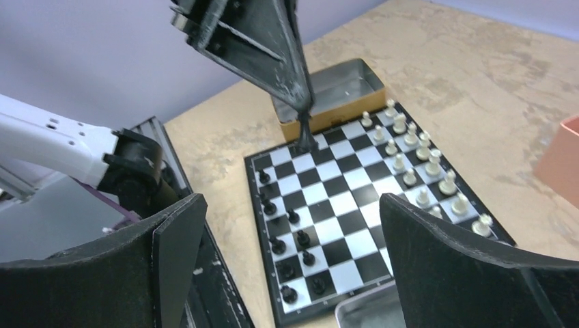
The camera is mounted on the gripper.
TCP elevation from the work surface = 10 in
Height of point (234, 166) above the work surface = 0 in
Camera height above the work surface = 14 in
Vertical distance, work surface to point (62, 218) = 0 in
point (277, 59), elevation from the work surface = 10 in
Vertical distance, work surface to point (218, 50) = 11 in
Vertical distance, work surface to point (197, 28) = 11 in
